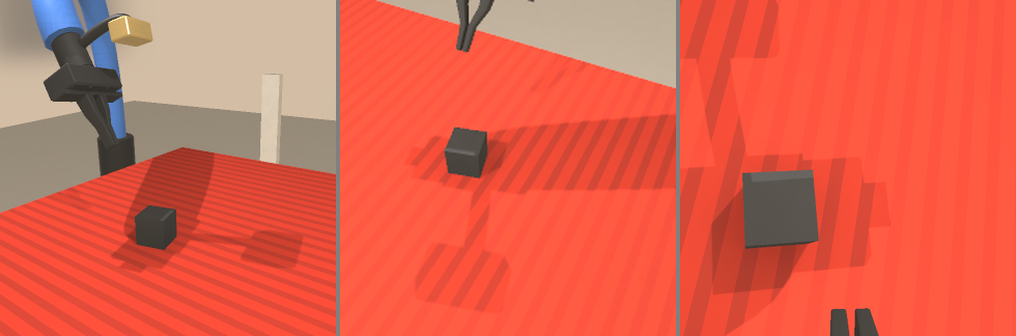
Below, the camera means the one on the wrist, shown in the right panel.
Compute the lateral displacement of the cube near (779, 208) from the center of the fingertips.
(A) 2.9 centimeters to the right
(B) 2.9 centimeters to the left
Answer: (B) 2.9 centimeters to the left
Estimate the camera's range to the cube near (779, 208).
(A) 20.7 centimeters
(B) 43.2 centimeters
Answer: (A) 20.7 centimeters
